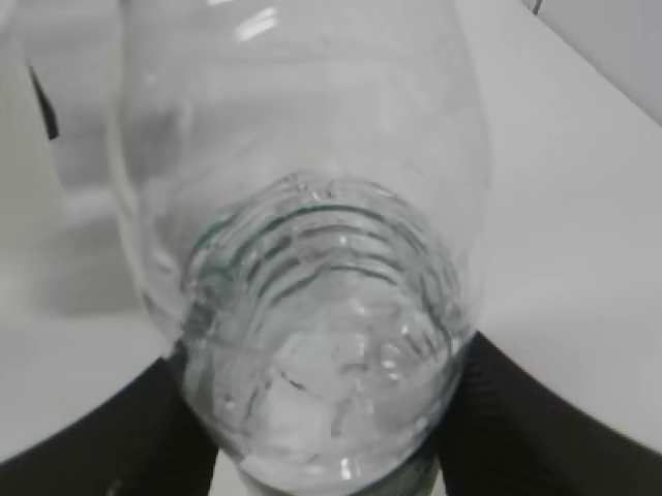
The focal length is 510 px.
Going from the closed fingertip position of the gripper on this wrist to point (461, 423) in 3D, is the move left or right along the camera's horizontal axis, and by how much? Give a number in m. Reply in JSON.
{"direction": "right", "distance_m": 0.025}

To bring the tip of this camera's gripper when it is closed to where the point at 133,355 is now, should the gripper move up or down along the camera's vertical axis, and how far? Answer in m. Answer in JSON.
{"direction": "down", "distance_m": 0.029}

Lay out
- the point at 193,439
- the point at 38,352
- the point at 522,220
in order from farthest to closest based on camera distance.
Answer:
the point at 522,220, the point at 38,352, the point at 193,439

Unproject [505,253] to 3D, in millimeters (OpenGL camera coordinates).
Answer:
(94, -13, -279)

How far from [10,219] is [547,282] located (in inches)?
10.91

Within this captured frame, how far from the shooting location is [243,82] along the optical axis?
302 millimetres

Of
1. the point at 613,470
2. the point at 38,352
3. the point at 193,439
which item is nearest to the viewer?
the point at 613,470

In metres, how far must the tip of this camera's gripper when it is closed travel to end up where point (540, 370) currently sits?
0.155

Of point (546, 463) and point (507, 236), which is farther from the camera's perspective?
point (507, 236)

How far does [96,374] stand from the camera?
0.702ft

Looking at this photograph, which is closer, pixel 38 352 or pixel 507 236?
pixel 38 352

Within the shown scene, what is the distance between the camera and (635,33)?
0.359m

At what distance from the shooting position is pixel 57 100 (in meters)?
0.320

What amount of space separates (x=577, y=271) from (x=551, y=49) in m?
0.223

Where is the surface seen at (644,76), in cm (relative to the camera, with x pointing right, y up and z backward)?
(22.0, 10.8, -36.2)

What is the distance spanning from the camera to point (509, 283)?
267 millimetres

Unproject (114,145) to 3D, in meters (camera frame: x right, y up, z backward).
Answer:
(-0.120, 0.046, -0.279)

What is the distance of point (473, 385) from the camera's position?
0.282ft

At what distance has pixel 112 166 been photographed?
0.270 meters

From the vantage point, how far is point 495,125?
351 millimetres

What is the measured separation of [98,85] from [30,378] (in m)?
0.189

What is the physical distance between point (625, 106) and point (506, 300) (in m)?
0.212

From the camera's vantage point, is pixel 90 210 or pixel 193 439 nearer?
pixel 193 439

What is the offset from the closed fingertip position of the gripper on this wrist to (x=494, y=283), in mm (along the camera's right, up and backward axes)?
(85, -3, -144)

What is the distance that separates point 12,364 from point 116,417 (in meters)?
0.175

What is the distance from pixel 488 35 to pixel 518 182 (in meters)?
0.173

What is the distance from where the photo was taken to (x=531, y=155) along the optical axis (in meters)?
0.334
